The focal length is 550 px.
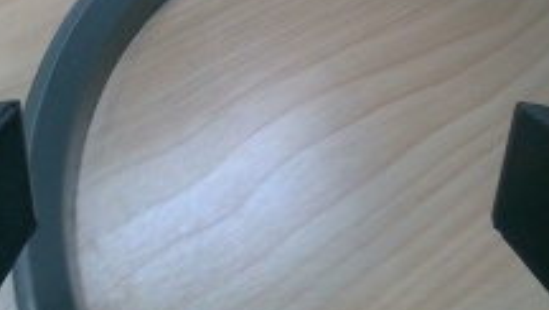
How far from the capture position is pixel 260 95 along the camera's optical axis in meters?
0.180

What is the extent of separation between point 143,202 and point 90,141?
0.085ft

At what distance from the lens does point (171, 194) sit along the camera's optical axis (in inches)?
6.36

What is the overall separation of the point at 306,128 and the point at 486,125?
61 millimetres

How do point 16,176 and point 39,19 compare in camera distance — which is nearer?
point 16,176

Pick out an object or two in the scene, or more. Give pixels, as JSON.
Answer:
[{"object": "grey ring", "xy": [77, 95]}]

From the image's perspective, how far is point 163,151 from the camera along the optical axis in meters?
0.167

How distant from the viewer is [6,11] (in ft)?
0.587

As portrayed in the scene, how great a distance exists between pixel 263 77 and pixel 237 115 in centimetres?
1.7

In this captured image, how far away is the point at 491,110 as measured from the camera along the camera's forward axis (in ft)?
0.629

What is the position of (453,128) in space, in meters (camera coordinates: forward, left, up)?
(0.186, -0.058, 0.009)

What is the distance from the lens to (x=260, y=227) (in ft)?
0.530

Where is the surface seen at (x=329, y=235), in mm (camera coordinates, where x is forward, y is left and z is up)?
(164, -16, -23)

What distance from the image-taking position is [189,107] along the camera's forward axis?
17.4cm

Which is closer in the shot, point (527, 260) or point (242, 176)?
point (527, 260)

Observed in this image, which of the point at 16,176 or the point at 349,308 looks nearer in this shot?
the point at 16,176

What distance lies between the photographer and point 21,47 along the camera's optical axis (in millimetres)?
174
